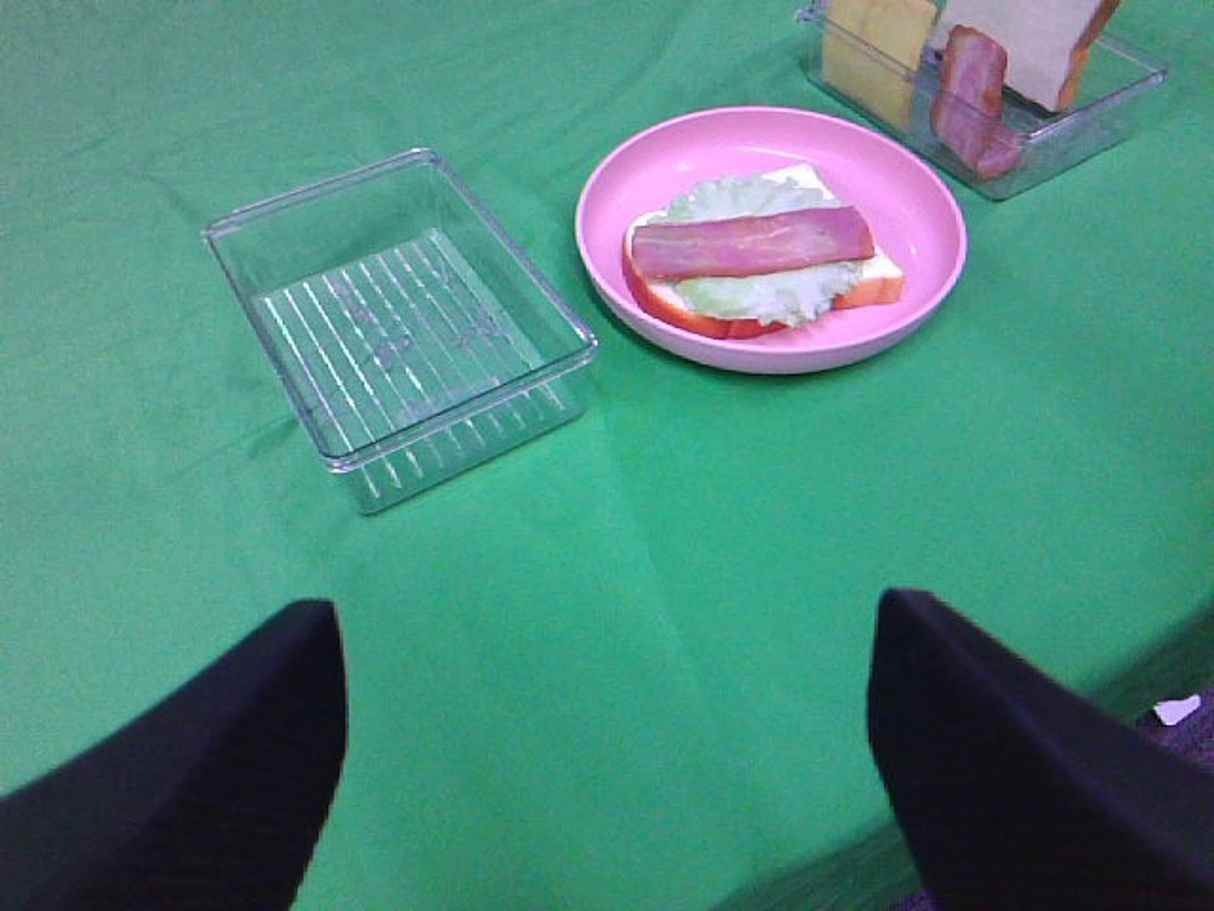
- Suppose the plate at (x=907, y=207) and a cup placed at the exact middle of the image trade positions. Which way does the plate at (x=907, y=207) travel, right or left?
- left
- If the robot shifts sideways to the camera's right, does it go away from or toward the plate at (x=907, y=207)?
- toward
